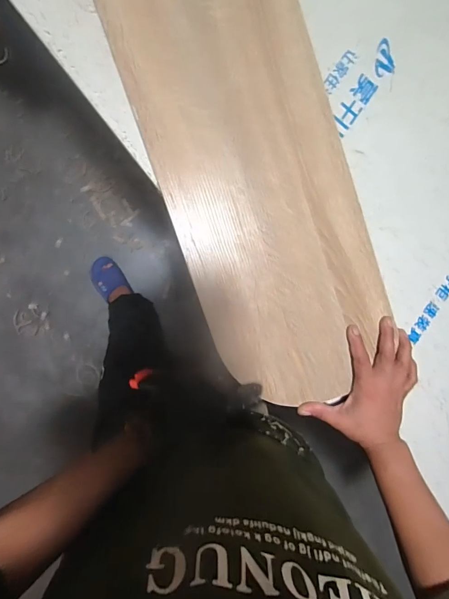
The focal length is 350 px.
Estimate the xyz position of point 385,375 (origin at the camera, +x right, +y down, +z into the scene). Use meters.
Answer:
(0.205, 0.095, 0.452)

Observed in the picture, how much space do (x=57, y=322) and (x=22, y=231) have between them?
12.67 inches

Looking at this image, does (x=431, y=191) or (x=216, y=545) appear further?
(x=431, y=191)

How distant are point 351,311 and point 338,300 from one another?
2.4 centimetres

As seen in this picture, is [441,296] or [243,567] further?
[441,296]

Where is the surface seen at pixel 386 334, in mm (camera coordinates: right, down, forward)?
(211, 44, 457)

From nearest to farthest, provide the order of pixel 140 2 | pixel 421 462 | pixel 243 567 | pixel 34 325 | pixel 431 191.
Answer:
pixel 243 567
pixel 140 2
pixel 431 191
pixel 421 462
pixel 34 325

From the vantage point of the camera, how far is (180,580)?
204 millimetres

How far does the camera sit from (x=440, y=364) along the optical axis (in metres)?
0.50

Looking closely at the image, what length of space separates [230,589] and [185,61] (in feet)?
1.58

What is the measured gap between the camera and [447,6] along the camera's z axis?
1.454 ft

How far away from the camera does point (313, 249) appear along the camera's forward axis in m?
0.44

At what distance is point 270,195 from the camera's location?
0.42 metres

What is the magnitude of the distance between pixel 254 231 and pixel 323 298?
0.406ft

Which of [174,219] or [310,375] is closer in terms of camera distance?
[174,219]

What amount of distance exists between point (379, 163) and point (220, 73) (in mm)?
238

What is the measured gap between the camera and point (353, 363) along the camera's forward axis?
460mm

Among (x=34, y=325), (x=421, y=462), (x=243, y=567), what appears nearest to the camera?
(x=243, y=567)

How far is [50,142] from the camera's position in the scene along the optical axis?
1.10 m

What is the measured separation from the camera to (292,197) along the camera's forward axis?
0.43 m

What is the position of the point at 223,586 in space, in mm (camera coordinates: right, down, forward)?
(-1, 156, 202)

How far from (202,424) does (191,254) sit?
0.21m

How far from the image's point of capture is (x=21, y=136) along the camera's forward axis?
43.30 inches
